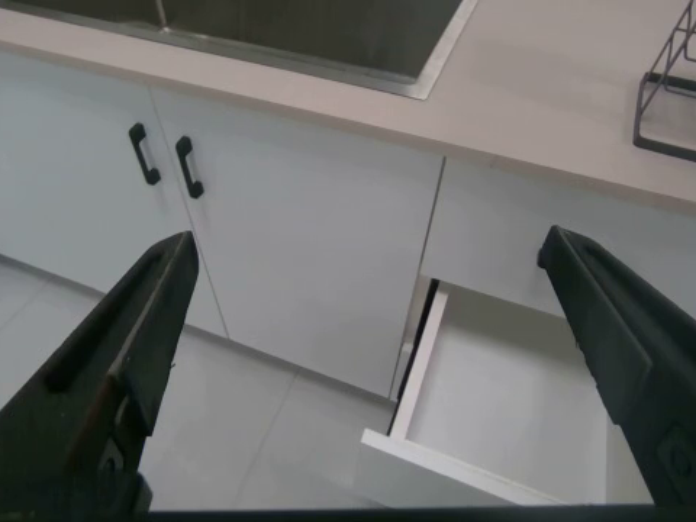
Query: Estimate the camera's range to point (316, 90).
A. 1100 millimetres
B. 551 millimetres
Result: B.
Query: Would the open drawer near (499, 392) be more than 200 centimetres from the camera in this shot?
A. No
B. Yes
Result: A.
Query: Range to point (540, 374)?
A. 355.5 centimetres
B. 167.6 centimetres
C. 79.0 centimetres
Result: C.
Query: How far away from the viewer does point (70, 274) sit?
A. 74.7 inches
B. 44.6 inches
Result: B.
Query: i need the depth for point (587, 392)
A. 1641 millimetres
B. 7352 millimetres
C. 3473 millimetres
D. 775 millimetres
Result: D.
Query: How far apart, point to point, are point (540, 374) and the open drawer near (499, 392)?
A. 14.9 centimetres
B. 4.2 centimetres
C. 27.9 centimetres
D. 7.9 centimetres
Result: D.
